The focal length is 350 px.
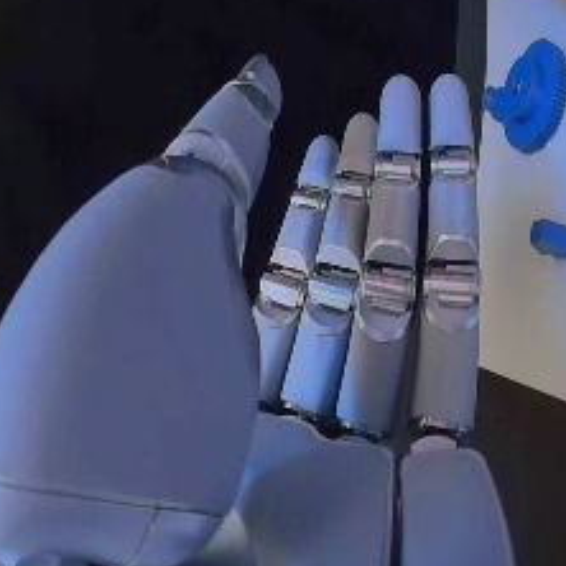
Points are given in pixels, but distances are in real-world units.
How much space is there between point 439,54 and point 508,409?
21.56 inches

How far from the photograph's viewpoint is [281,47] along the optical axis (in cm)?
55.7

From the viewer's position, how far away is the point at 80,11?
1.825 feet

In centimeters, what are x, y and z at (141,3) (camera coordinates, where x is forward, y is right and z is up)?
(55.8, -26.8, 44.1)

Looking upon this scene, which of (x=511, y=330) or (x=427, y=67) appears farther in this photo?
(x=427, y=67)

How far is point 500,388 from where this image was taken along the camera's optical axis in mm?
203

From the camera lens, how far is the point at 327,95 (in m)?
0.56

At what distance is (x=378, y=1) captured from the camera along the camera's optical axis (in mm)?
556

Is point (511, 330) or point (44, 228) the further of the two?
point (44, 228)

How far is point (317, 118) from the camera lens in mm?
557

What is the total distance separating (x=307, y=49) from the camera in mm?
557

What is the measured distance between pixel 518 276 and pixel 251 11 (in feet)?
1.86

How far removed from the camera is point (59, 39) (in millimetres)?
554

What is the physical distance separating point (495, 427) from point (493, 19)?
26.4cm

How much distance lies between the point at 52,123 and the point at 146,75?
0.21 metres

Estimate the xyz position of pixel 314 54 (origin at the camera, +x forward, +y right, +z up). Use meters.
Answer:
(0.557, 0.065, 0.312)

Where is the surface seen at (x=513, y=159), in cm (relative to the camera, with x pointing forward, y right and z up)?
(22.0, 16.8, 6.2)

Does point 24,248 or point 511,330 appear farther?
point 24,248

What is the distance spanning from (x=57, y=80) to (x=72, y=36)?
0.09 m

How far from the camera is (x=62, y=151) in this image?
0.55 m

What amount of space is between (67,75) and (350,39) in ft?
1.82
